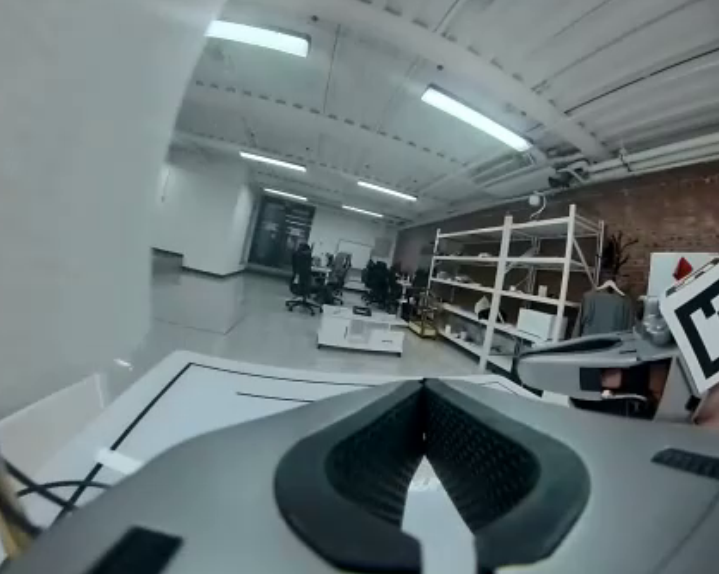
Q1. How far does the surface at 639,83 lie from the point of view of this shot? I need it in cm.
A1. I'd say 89.6 cm.

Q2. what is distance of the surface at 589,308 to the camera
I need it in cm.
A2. It's 176.9 cm away.

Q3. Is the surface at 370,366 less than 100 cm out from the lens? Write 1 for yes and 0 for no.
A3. 0

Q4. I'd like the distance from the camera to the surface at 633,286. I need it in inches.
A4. The surface at 633,286 sits about 65.1 in away.

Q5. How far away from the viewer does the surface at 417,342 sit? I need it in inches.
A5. I'd estimate 153.1 in.

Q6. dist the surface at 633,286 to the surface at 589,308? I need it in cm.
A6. Roughly 62.2 cm in a straight line.

